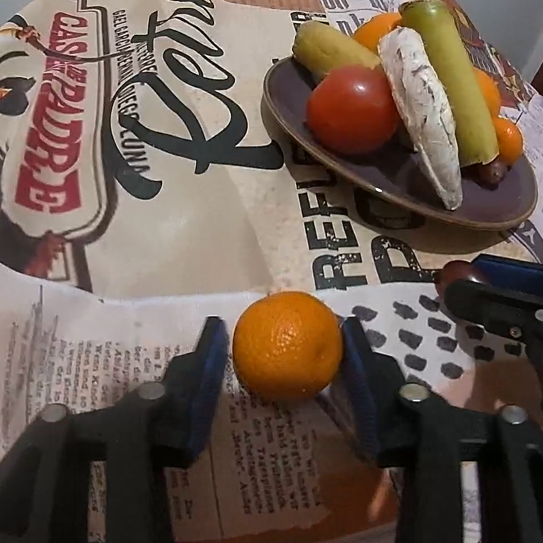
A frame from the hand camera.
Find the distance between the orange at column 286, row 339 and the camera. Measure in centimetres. 9.7
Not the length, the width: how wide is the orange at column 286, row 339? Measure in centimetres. 3.4
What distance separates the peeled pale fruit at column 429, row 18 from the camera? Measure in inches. 6.5
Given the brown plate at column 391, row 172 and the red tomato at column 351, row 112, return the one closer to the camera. red tomato
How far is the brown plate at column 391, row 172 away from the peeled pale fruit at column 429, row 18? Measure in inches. 4.1
